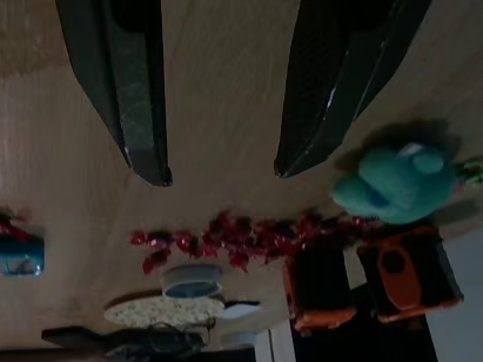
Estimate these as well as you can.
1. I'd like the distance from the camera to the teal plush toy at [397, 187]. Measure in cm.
Roughly 33.7 cm from the viewpoint.
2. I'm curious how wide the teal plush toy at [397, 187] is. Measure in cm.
Probably around 9.1 cm.
